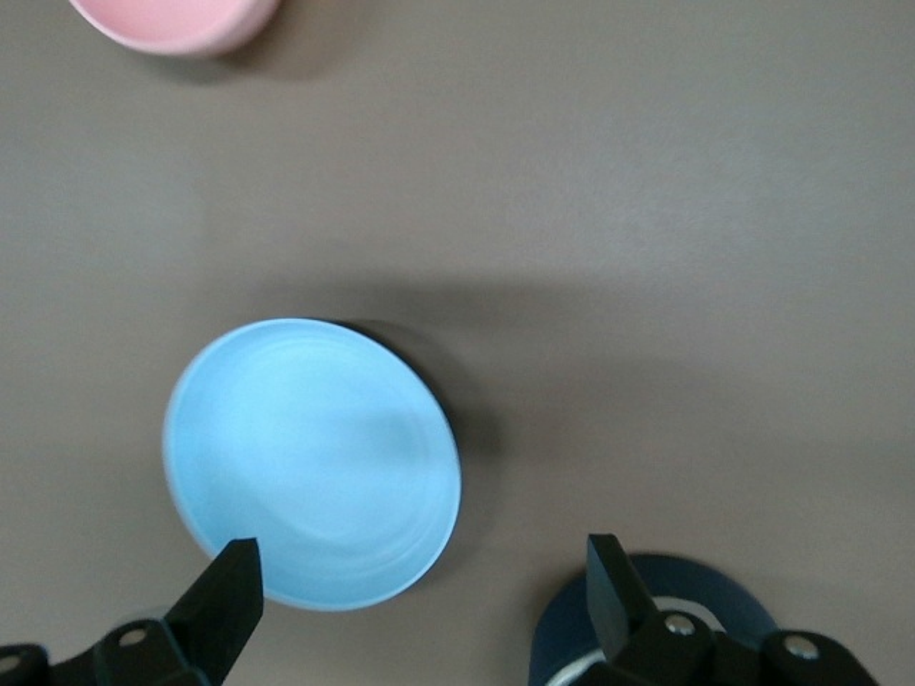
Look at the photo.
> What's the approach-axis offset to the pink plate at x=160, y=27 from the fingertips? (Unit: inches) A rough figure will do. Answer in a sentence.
The forward offset of the pink plate at x=160, y=27 from the gripper's fingertips along the gripper's pointing direction is 8 inches.
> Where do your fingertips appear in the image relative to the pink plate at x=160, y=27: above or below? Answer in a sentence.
The fingertips appear below the pink plate at x=160, y=27 in the image.
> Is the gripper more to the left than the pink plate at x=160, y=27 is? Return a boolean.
false
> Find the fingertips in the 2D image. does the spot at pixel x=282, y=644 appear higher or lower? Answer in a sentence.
The spot at pixel x=282, y=644 is lower in the 2D image.
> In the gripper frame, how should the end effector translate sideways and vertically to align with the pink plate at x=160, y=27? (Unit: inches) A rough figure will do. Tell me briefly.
Shift 7 inches to the left and 9 inches up.
